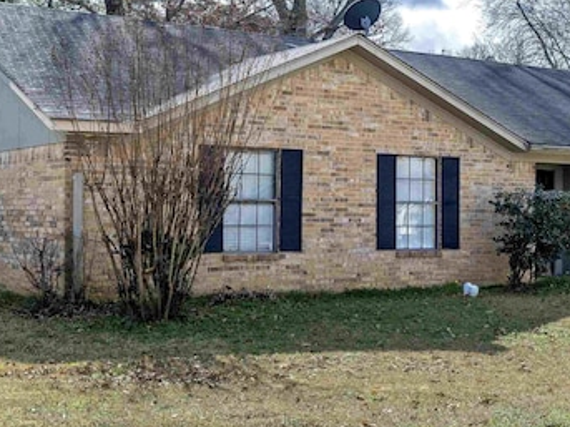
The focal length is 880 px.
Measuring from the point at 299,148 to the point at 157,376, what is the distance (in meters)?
5.83

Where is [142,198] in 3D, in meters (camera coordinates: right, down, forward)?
(-1.60, -0.17, 10.10)

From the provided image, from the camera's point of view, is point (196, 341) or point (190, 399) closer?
point (190, 399)

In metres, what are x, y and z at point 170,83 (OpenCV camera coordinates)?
(-1.33, -1.51, 10.39)

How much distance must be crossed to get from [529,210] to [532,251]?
0.67 m

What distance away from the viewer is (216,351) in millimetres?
8757

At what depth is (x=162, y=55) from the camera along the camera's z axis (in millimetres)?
11888

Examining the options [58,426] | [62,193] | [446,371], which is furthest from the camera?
[62,193]

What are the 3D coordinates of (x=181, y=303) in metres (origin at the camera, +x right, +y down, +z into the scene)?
(-1.21, 1.06, 10.55)

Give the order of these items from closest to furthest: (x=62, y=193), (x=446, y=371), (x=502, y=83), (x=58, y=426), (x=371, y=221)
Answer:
(x=58, y=426)
(x=446, y=371)
(x=62, y=193)
(x=371, y=221)
(x=502, y=83)

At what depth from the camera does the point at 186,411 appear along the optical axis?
251 inches

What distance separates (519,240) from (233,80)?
557 cm

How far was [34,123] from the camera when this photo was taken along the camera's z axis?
12.1 metres

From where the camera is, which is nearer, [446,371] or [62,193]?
[446,371]

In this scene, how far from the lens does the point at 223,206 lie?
1043cm

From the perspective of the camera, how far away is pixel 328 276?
514 inches

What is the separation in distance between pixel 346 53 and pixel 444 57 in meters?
7.23

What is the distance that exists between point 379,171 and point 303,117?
154 centimetres

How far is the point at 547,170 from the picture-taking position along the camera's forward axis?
1644cm

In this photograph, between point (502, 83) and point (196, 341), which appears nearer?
point (196, 341)

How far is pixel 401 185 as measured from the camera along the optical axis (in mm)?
13790

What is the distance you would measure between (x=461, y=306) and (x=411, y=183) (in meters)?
2.59

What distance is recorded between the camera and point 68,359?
27.5 feet
